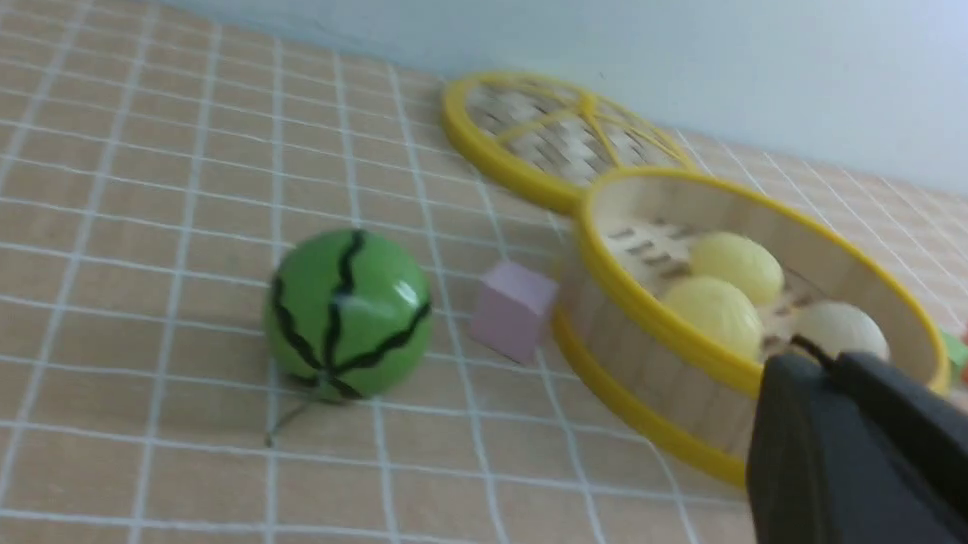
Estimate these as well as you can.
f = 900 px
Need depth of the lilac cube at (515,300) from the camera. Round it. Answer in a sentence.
The camera is separated from the lilac cube at (515,300) by 19 inches.

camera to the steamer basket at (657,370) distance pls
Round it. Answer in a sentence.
In this image, the depth of the steamer basket at (657,370) is roughly 18 inches.

